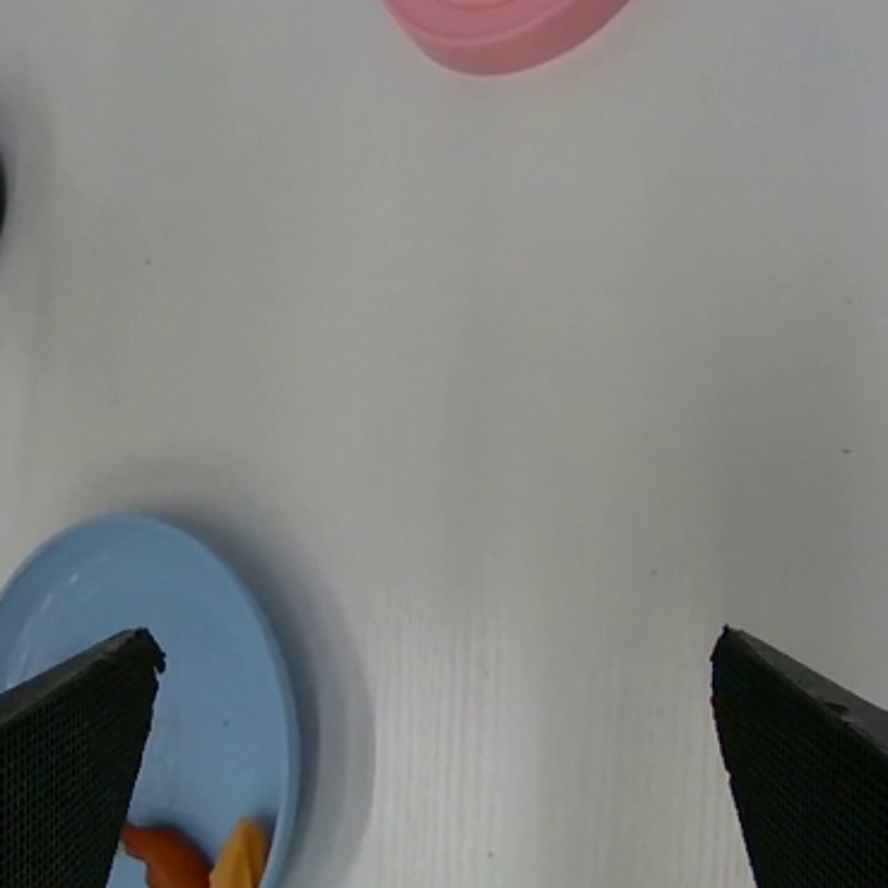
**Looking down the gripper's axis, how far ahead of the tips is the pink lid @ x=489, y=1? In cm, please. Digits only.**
28.7

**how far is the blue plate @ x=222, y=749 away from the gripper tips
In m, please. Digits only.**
0.259

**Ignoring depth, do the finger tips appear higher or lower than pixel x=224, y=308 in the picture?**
lower

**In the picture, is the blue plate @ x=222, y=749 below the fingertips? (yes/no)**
yes

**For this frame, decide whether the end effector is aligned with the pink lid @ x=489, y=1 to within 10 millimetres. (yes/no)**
no

